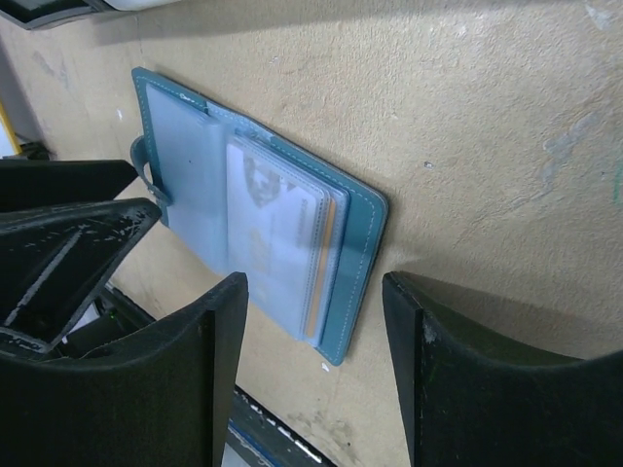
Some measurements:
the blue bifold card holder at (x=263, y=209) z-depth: 168 millimetres
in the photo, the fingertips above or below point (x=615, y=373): Above
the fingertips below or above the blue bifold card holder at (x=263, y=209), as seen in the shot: Below
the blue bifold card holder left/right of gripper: Left
